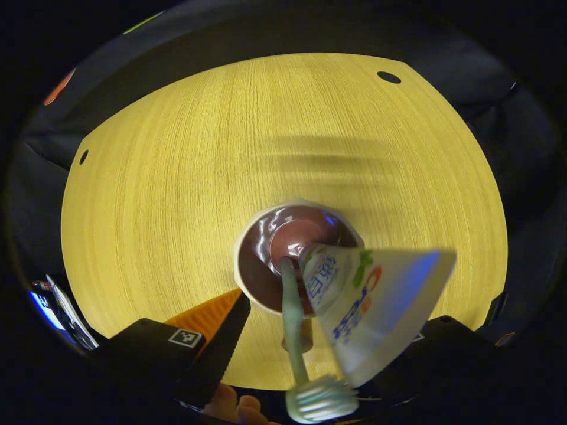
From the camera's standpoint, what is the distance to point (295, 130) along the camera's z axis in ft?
0.949

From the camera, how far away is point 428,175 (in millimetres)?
278

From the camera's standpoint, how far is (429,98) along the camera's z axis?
0.297 m

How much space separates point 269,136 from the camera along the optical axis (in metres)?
0.288

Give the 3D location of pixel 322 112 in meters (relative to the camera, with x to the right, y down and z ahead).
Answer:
(0.066, -0.205, 0.291)

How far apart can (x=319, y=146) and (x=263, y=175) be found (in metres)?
0.104

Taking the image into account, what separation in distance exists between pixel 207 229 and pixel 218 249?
39 millimetres

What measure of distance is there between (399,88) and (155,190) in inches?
22.67

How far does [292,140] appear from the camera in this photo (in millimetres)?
288

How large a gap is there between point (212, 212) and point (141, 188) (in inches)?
6.82

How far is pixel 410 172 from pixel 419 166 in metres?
0.032

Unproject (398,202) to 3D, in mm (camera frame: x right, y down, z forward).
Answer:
(189, -20, 270)

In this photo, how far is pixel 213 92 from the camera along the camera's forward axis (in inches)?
11.15

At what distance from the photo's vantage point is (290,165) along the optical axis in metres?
0.283

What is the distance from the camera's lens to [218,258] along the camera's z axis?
0.839 feet

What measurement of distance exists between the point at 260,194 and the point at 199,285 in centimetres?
18.3

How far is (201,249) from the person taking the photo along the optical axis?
26.0 centimetres

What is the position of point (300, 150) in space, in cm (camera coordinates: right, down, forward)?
(2.6, -11.3, 28.6)
